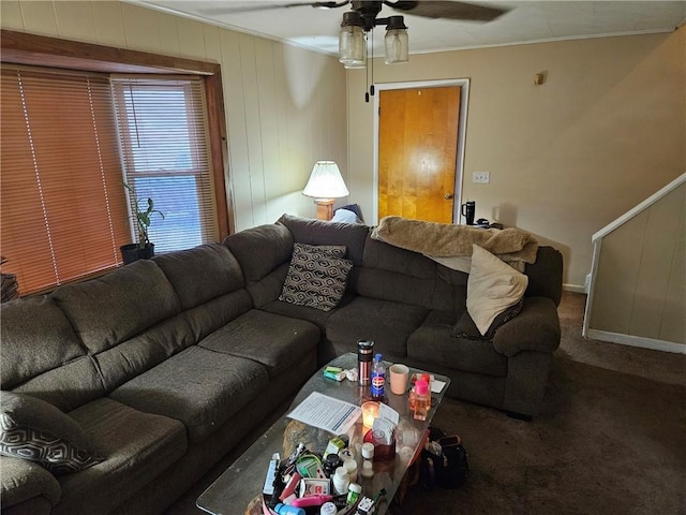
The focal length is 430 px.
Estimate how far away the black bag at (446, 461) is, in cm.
192.1
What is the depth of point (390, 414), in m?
1.854
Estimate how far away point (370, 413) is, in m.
1.854
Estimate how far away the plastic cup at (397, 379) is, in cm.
201.6
